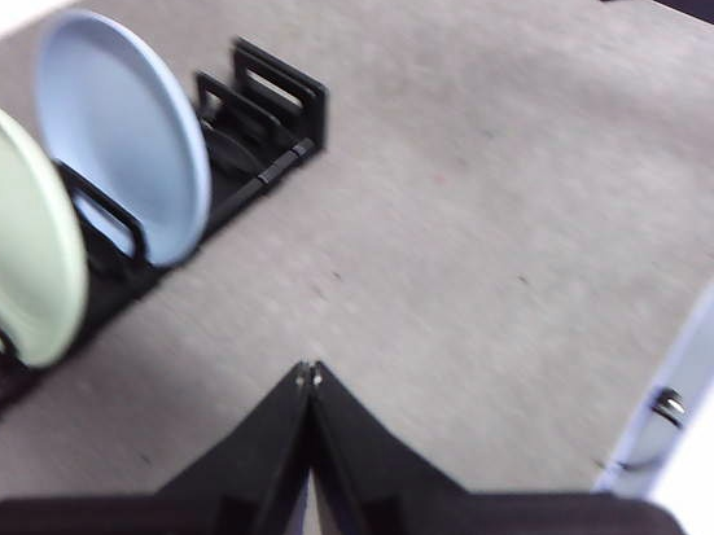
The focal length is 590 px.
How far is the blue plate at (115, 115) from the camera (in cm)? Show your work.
True size ≈ 19.0 cm
Edges: (42, 40), (207, 215)
Size in pixels = √((207 − 42)² + (215 − 40)²) = 241 px
Distance from the camera = focal length × true size ÷ size in pixels = 590 × 19.0 ÷ 241 = 46.5 cm
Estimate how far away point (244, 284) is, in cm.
51.8
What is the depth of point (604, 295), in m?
0.512
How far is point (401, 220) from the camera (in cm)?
55.9
